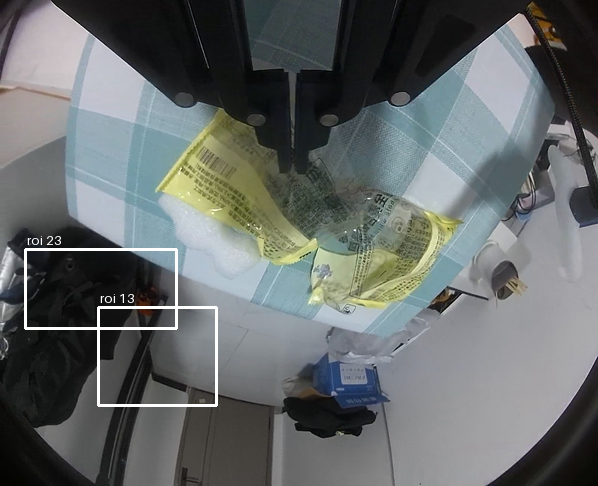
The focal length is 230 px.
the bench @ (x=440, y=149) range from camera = 146 mm
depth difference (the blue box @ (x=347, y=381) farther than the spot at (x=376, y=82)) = 880 mm
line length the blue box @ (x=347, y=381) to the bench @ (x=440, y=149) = 1163 mm
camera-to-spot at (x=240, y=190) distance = 145 mm
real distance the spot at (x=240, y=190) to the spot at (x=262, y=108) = 78 mm
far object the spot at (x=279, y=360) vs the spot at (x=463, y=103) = the spot at (x=279, y=360)
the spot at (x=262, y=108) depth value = 72 mm
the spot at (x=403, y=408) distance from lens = 727 mm
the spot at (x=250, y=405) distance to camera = 1747 mm
